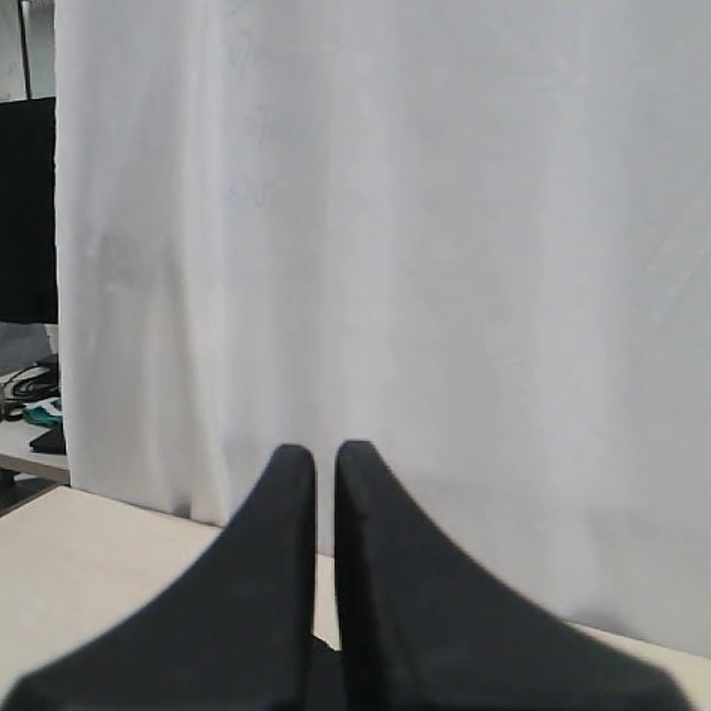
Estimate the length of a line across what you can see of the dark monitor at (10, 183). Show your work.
Real size ≈ 38.7 cm
Endpoints: (9, 103), (12, 322)
Size in the image = √((12 − 9)² + (322 − 103)²) = 219 px
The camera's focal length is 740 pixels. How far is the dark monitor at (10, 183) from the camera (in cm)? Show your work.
Distance from the camera = focal length × real size ÷ size in the image = 740 × 38.7 ÷ 219 = 130.8 cm
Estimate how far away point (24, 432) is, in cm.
129.0
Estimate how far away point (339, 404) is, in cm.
80.9
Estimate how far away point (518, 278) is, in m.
0.69
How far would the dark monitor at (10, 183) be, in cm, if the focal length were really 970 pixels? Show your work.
Distance from the camera = focal length × real size ÷ size in the image = 970 × 38.7 ÷ 219 = 171.4 cm
